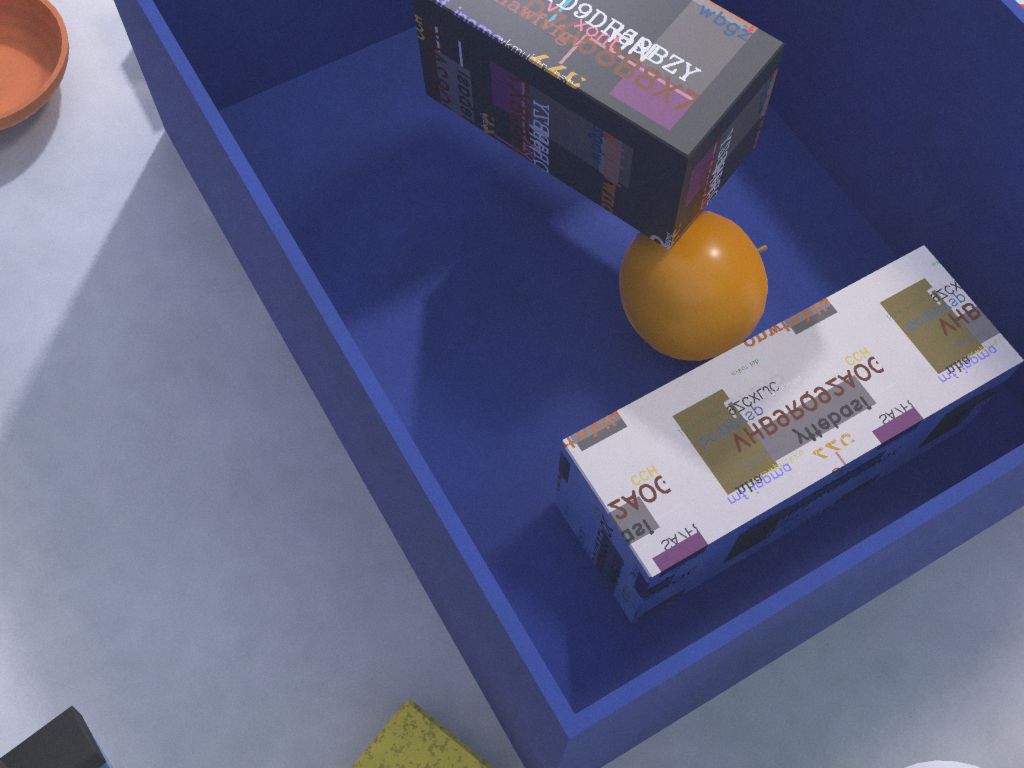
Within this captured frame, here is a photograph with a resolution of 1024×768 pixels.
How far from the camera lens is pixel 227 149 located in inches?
16.88

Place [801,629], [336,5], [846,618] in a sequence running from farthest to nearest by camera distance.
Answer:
[336,5] > [846,618] > [801,629]

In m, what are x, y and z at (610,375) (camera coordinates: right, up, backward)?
(0.048, 0.004, -0.578)

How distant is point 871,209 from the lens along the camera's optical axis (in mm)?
611

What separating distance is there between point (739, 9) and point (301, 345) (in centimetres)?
30.6

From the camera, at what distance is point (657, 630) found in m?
0.53

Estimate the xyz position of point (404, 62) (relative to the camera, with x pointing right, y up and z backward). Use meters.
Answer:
(-0.060, 0.179, -0.659)

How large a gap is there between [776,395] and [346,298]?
0.731 feet

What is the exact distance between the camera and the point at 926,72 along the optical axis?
1.721 feet

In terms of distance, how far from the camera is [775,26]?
0.61 metres

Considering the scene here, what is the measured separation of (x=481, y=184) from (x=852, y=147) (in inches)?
7.54

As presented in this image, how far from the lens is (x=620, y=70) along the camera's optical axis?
478 millimetres

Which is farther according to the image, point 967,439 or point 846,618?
point 967,439

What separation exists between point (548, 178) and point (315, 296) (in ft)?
0.83

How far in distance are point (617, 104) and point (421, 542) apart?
19.0cm

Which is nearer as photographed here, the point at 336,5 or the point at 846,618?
the point at 846,618

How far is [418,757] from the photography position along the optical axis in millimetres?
477

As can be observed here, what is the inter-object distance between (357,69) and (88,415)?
0.789 ft

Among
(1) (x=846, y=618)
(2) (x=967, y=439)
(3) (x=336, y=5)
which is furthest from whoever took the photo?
(3) (x=336, y=5)

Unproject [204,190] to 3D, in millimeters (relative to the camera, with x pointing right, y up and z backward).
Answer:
(-155, 97, -594)

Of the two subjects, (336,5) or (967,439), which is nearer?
(967,439)

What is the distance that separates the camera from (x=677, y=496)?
0.48 m

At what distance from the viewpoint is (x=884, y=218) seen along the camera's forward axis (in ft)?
1.98
